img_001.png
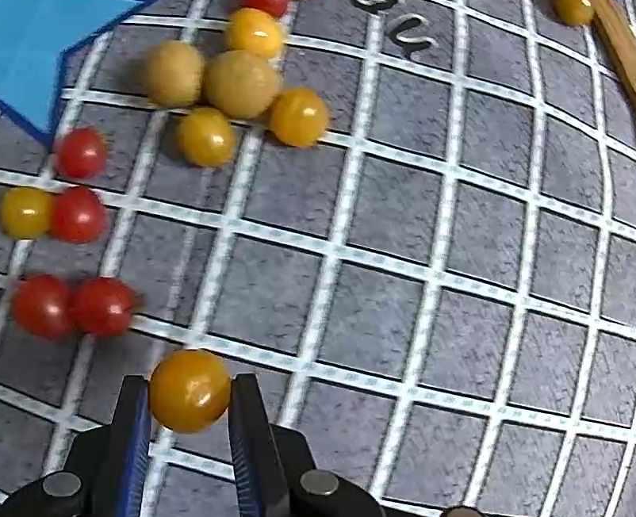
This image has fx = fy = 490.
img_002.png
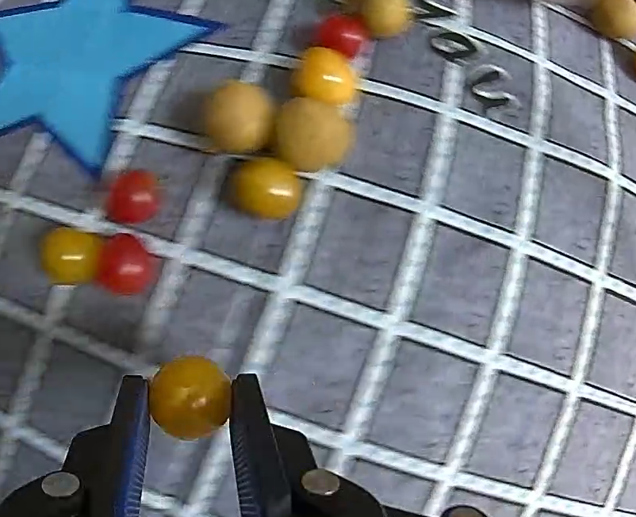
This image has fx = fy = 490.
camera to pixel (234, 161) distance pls around 176 mm
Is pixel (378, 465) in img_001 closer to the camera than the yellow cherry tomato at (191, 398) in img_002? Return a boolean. false
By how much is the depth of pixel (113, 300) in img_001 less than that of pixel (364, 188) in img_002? 25 mm
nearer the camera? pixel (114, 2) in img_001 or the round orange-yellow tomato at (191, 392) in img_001 the round orange-yellow tomato at (191, 392) in img_001
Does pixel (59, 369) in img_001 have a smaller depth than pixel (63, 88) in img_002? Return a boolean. true
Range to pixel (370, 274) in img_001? around 177 mm
